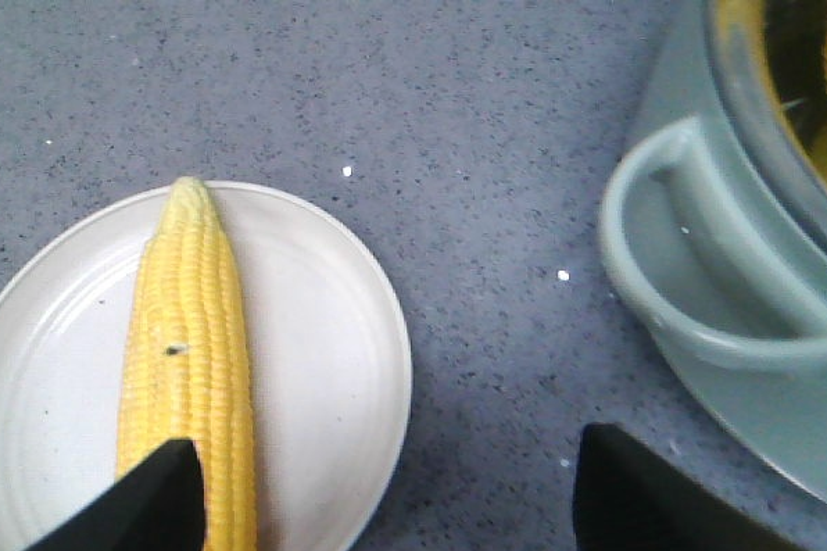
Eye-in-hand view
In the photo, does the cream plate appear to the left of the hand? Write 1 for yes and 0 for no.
1
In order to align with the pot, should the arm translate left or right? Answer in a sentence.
The side of the gripper that the pot is on is the right.
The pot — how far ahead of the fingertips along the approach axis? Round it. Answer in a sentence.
The remaining forward travel before the fingers are even with the pot is 7 centimeters.
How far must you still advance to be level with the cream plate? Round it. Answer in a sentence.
The approach depth from the fingertips to the cream plate is about 18 centimeters.
